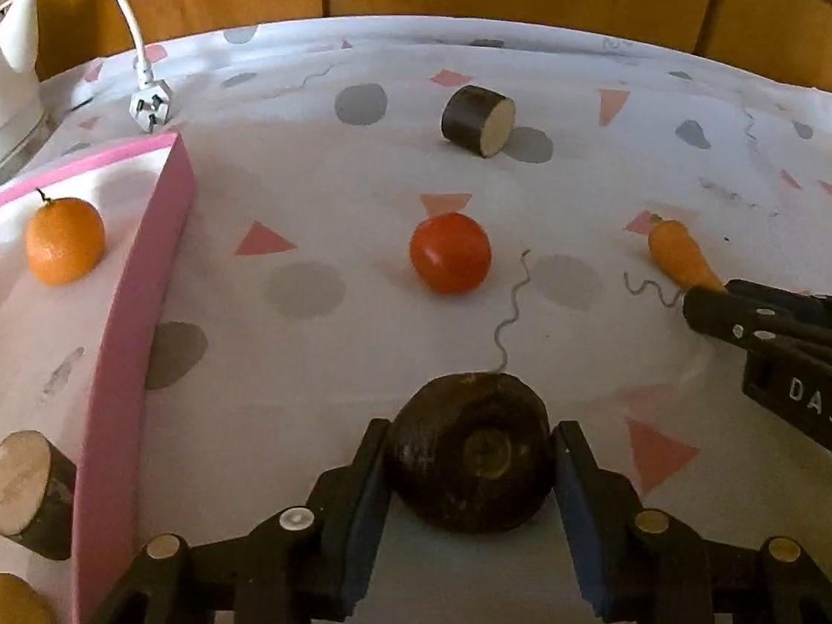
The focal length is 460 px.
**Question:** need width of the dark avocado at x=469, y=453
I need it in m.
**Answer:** 0.040 m, roughly.

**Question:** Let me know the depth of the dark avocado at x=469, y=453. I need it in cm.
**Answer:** About 10.2 cm from the camera.

